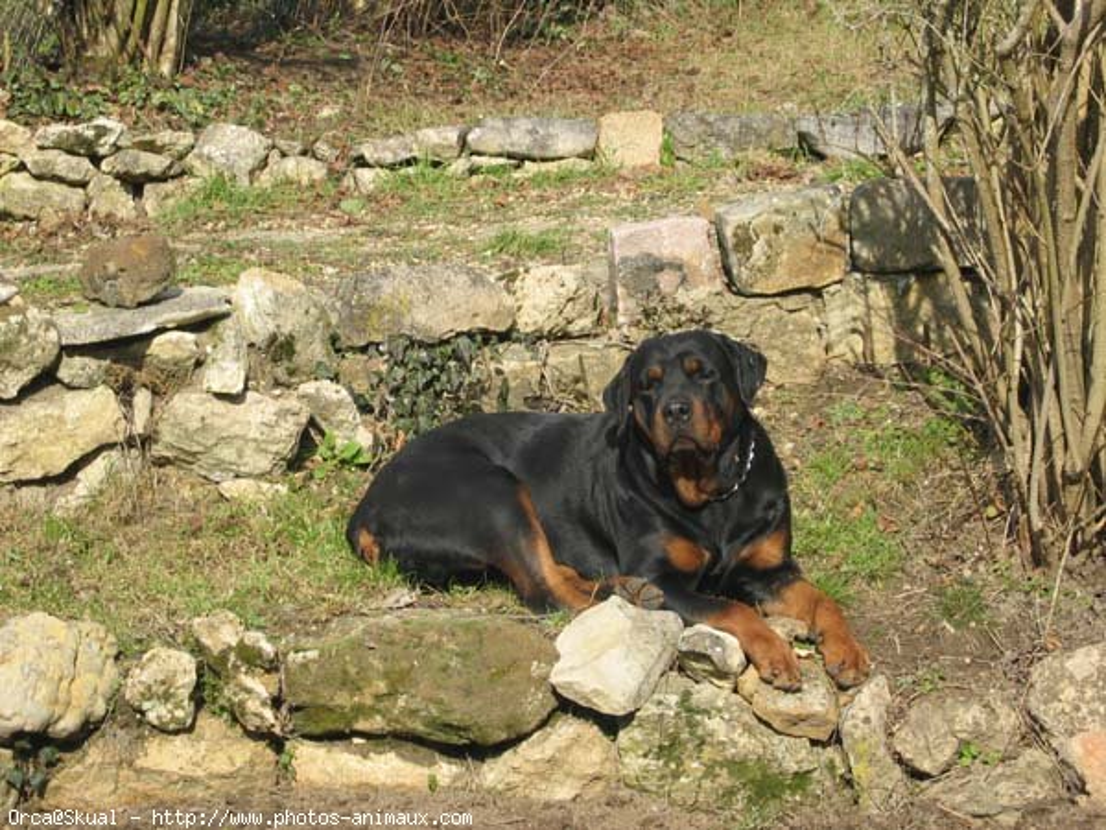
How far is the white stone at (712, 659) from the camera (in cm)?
494.9
